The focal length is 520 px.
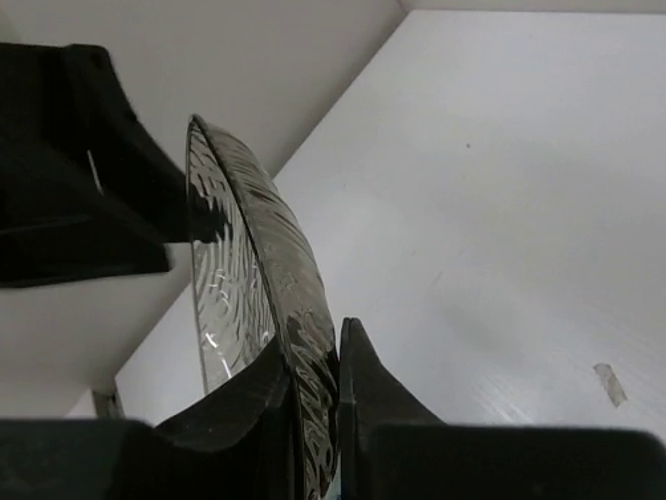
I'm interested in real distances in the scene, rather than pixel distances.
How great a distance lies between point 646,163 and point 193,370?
52.8 cm

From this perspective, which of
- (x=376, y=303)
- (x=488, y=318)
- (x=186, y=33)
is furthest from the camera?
(x=186, y=33)

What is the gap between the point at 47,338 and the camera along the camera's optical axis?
714 millimetres

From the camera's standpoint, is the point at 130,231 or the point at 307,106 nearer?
the point at 130,231

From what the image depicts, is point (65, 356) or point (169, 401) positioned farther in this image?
point (65, 356)

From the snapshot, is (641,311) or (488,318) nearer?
(641,311)

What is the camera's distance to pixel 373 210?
580 mm

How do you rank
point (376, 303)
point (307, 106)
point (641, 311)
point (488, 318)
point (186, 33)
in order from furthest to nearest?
1. point (307, 106)
2. point (186, 33)
3. point (376, 303)
4. point (488, 318)
5. point (641, 311)

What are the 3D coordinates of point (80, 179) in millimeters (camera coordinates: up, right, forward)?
(28, -99, 207)

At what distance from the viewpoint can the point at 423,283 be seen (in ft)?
1.564

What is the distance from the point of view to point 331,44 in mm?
757

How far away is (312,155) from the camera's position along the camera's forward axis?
0.730m

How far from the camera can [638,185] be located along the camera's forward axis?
0.391m

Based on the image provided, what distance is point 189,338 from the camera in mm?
683

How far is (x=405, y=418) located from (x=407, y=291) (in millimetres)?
412

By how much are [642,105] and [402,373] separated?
11.84 inches

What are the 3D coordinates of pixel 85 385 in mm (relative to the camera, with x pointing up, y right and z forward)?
(-200, -365, 767)

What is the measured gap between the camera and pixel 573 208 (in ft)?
1.371

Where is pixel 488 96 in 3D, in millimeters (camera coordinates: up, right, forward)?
(166, 168, 560)

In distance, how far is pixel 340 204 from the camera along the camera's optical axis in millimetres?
625

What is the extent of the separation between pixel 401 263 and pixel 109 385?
514 mm

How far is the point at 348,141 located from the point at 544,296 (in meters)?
0.376

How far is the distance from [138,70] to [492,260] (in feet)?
1.600
